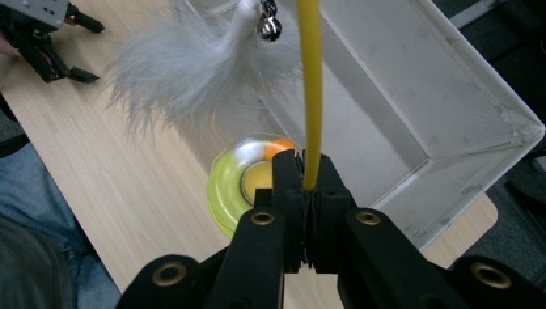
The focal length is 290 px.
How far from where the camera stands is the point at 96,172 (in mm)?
446

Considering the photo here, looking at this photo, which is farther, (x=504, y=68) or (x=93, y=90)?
(x=504, y=68)

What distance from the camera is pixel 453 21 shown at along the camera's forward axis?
4.518ft

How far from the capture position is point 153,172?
18.03 inches

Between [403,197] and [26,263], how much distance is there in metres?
0.56

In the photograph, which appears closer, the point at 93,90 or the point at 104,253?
the point at 104,253

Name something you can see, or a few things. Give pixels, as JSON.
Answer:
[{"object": "small bell", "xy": [270, 25]}, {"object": "white feather tuft", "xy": [186, 71]}]

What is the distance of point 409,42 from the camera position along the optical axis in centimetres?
43.8

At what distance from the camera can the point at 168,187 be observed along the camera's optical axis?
17.92 inches

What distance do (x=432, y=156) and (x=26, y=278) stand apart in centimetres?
65.2

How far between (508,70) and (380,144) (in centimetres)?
130.8

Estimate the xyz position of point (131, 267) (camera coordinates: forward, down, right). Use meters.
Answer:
(0.424, 0.170, -0.212)

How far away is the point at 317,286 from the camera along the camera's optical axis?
453mm

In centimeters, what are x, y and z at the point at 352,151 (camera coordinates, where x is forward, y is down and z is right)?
(50.4, -0.6, 14.1)

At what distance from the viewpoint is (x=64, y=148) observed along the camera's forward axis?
44.8cm

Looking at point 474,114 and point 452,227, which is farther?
point 452,227

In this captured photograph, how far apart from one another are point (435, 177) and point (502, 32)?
147.0cm

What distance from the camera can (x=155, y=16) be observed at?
1.715 feet
